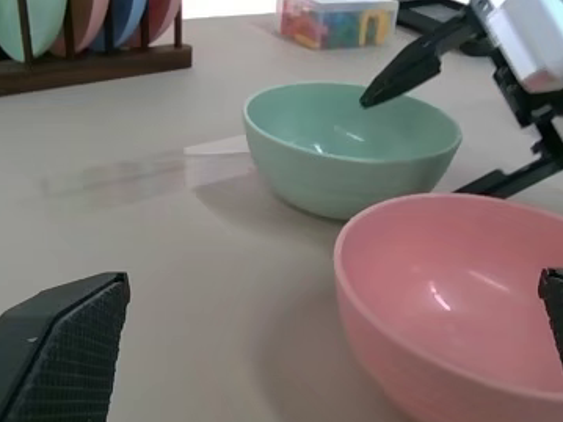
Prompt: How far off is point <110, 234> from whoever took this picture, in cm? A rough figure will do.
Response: 36 centimeters.

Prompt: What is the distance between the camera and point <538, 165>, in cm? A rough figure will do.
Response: 36 centimeters.

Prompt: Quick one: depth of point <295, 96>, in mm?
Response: 442 millimeters.

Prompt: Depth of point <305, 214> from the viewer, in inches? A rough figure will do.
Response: 15 inches.

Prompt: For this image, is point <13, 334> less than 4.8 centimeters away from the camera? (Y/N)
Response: N.

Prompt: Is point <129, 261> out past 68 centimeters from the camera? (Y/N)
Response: N.

